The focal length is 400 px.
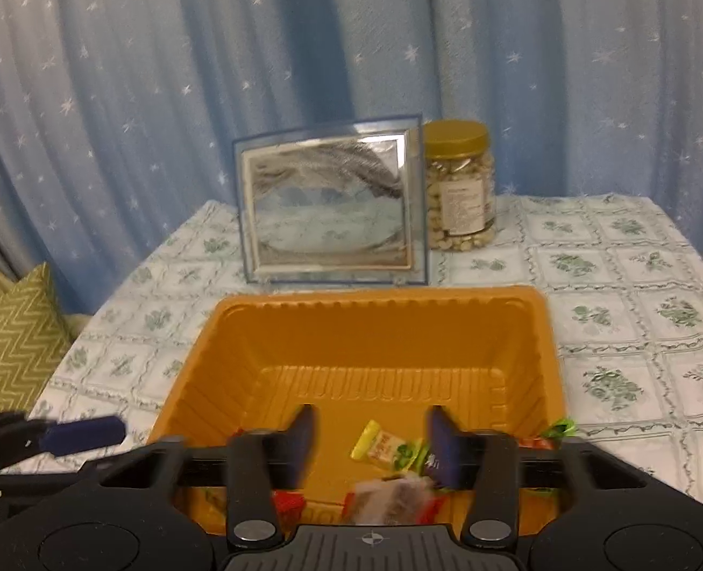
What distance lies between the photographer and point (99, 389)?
1.271ft

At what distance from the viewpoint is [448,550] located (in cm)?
4.9

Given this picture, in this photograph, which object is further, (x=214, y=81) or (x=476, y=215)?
(x=214, y=81)

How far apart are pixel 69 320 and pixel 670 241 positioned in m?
1.256

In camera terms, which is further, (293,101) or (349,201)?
(293,101)

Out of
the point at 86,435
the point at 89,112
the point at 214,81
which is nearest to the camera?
the point at 86,435

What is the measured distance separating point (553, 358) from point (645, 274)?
0.241 m

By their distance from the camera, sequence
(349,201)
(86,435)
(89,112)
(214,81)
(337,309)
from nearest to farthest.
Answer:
(86,435)
(337,309)
(349,201)
(214,81)
(89,112)

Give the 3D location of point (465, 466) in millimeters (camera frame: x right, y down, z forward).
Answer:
(27, 43, 87)

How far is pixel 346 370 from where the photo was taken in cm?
34.1

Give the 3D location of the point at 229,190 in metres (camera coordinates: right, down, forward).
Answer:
(-0.219, -0.174, 0.690)

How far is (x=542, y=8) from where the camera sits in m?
0.435

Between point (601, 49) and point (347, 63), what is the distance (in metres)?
0.365

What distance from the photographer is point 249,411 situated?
32.8 centimetres

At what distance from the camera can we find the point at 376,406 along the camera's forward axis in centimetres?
30.7

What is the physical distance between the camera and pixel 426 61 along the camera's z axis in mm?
489

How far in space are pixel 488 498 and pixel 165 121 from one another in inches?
30.04

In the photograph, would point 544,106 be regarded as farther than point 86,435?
Yes

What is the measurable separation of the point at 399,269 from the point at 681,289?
31.4cm

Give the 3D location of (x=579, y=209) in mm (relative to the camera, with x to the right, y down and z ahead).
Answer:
(318, -113, 496)

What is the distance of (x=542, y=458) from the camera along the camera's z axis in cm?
7.6

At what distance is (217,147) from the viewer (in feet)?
2.132

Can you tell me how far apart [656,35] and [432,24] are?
32.2cm
